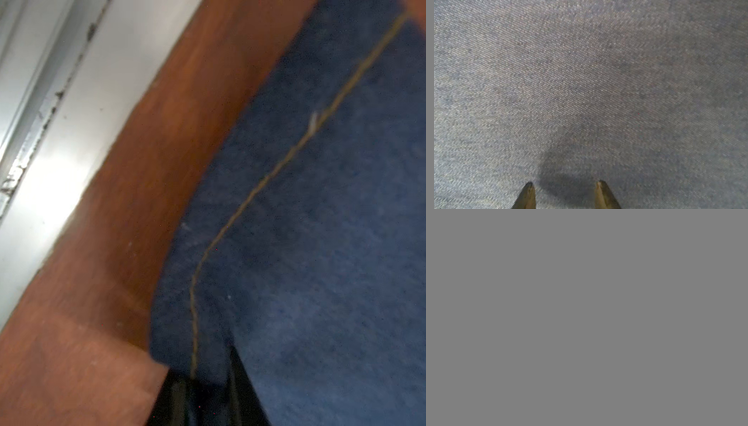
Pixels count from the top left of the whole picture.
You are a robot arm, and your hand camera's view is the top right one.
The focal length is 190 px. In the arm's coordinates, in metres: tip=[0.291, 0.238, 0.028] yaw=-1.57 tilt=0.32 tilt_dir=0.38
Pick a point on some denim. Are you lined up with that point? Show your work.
Denim: at (569, 52)
Going straight down, the gripper lands at: (566, 181)
Offset right in the image ≈ 0.002 m
Offset up in the image ≈ 0.065 m
Image right, in the arm's axes = (cos(yaw), sin(yaw)) = (cos(-1.57), sin(-1.57)) = (0.001, -1.000)
Image up, in the arm's axes = (-sin(yaw), cos(yaw)) = (1.000, 0.001)
Move = offset right × image right + offset up × image up = 0.002 × (0.001, -1.000) + 0.065 × (1.000, 0.001) = (0.065, -0.002) m
New position = tip + move = (0.291, 0.238) + (0.065, -0.002) = (0.356, 0.236) m
Distance to move = √(0.065² + (-0.002)²) = 0.065 m
Lined up (within 0.02 m)? 0.065 ≥ 0.02, so no
